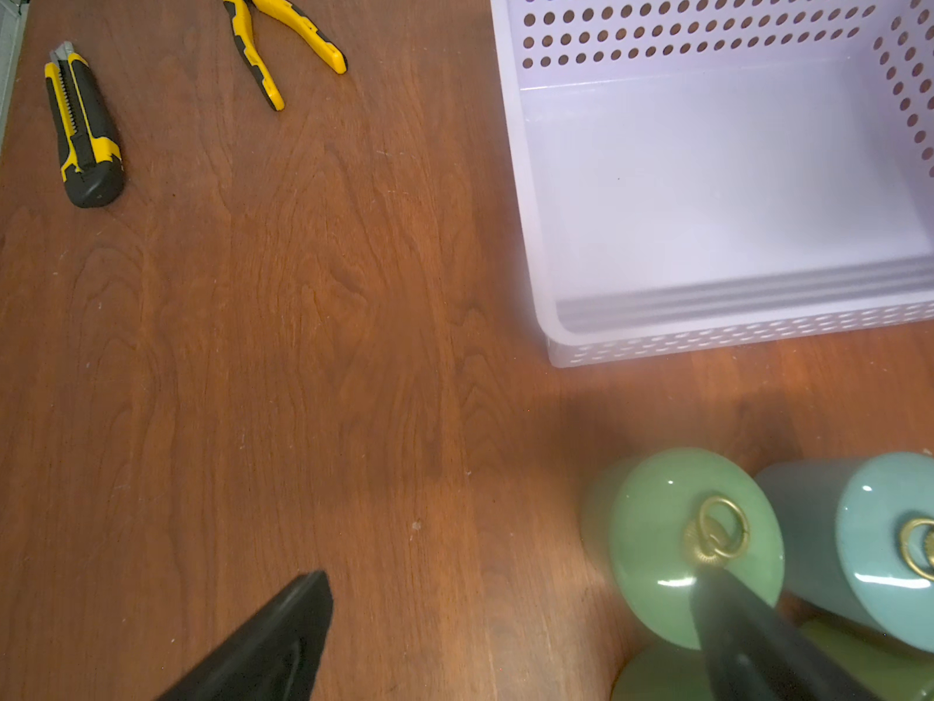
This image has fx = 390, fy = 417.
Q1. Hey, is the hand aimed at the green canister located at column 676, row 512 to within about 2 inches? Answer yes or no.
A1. no

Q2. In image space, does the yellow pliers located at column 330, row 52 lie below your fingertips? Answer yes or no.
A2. no

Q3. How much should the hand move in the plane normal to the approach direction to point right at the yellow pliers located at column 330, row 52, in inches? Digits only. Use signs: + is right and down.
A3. -6.1, -6.1

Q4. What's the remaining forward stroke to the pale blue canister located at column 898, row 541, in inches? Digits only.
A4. 2.2

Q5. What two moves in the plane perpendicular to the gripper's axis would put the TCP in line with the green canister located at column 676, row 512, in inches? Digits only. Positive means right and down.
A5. 2.8, 1.8

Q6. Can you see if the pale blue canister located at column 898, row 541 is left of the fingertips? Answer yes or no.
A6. no

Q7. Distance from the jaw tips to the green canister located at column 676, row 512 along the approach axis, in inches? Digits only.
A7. 2.4

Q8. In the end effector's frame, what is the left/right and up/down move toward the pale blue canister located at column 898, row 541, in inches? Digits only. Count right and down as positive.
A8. 6.5, 2.2

